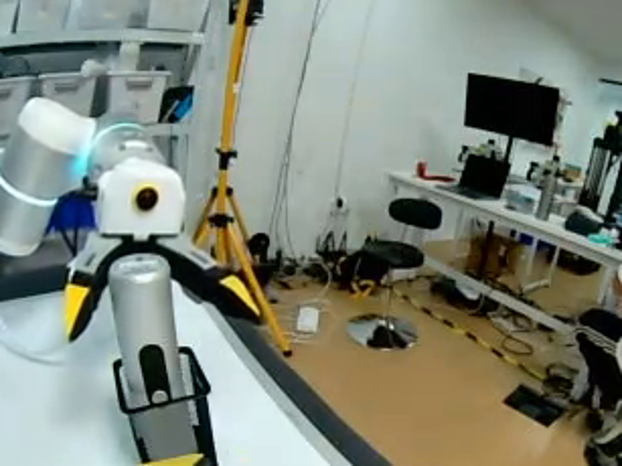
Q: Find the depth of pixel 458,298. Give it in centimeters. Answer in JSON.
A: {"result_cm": 268.3}
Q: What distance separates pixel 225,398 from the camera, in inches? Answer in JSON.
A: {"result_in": 18.0}
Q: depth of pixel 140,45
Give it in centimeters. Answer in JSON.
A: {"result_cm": 176.0}
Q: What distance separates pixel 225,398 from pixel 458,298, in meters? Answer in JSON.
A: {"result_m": 2.486}
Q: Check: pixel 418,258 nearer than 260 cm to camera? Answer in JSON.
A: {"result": true}
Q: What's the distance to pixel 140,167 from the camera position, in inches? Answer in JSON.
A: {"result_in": 14.8}
